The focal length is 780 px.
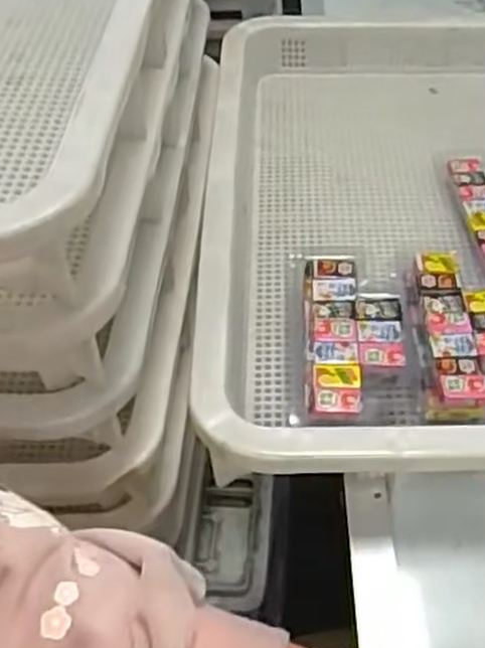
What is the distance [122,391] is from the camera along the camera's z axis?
42.0 centimetres

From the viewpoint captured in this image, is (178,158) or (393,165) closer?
(178,158)

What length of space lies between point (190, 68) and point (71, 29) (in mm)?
136

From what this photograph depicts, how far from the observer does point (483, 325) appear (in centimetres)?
45.6

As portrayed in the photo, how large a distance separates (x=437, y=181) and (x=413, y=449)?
0.283m

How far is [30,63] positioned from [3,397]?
210 millimetres

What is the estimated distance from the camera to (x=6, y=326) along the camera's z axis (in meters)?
0.368

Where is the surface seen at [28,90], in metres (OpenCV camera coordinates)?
(-0.125, -0.138, 0.469)

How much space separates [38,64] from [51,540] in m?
0.296

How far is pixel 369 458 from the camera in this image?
402mm

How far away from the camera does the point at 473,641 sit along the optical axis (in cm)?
39.7

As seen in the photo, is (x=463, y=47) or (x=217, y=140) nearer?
(x=217, y=140)

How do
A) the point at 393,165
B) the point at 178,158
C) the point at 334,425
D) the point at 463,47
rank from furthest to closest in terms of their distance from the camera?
the point at 463,47
the point at 393,165
the point at 178,158
the point at 334,425

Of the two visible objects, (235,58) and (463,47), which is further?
(463,47)

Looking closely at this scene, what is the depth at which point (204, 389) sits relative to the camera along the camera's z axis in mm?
435

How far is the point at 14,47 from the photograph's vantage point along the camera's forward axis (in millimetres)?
502

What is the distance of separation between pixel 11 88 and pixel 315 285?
0.216 m

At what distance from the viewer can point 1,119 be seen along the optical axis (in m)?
0.455

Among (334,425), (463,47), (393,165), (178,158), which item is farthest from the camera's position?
(463,47)

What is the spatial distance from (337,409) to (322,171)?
28.5 centimetres

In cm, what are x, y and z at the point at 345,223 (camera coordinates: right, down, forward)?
(8.1, -7.8, 60.2)

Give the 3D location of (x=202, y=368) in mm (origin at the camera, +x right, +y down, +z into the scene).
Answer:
(-22, 25, 444)

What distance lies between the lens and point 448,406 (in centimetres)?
42.0
